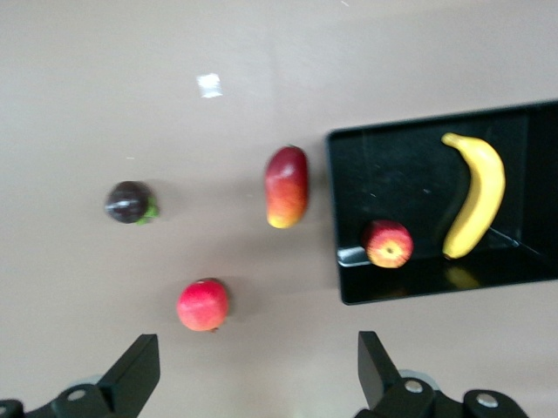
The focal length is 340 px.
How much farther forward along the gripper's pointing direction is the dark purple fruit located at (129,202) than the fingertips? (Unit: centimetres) Approximately 32 centimetres.
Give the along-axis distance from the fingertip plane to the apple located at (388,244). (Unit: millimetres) Approximately 324 millimetres.
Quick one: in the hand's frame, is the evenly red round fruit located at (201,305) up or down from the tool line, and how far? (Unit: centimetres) Down by 11 centimetres.
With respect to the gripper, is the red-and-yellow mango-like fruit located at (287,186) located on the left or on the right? Right.
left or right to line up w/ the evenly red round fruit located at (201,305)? Left.
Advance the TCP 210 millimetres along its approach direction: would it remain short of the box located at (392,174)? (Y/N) Y.
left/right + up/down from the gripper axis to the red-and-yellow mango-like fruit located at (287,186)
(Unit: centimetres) Right by 2 centimetres, up by 7 centimetres.
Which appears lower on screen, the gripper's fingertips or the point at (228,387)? The point at (228,387).
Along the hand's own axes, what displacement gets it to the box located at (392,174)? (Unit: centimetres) Right by 18 centimetres, up by 9 centimetres, forward by 36 centimetres.
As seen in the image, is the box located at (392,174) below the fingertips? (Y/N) N.
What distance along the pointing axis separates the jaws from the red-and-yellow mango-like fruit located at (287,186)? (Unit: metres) Approximately 0.31 metres.
